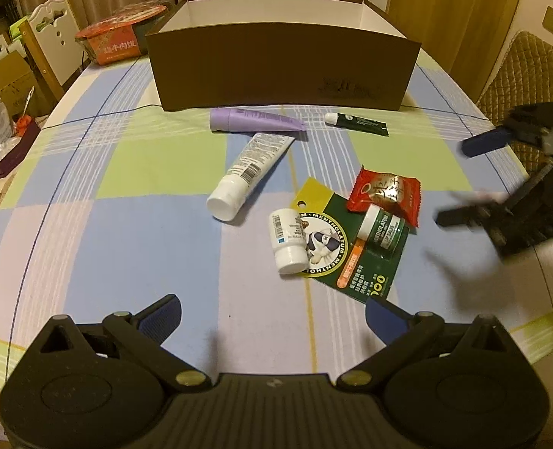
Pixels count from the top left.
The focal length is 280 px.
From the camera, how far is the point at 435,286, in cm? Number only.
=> 22
